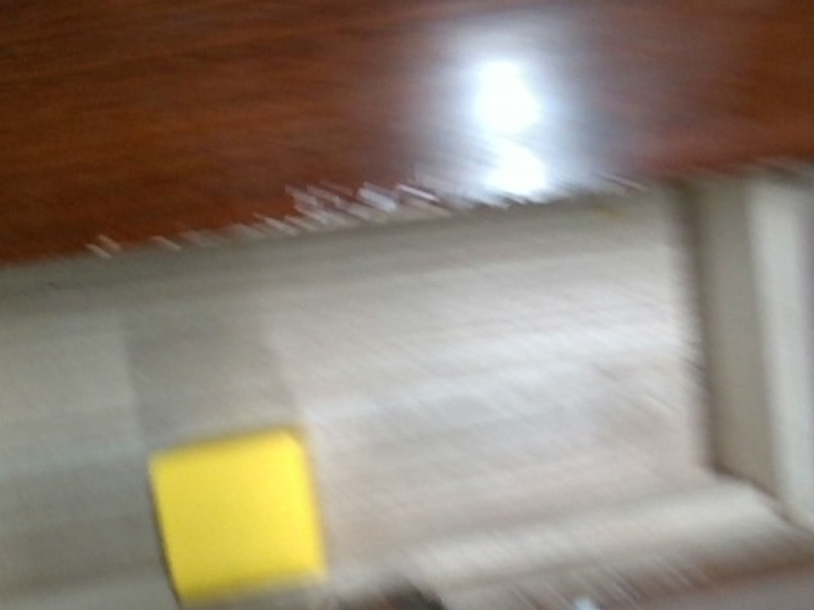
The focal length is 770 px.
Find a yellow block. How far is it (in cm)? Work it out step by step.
Pixel: (236, 509)
Opposite edges: (160, 530), (313, 499)
Size in pixels = √((313 - 160)² + (530 - 499)²) = 156 px
True size ≈ 5.3 cm
Depth = focal length × true size / size in pixels = 770 × 5.3 / 156 = 26.2 cm
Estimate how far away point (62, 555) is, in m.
0.294
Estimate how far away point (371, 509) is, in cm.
30.8
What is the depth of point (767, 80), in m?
0.227
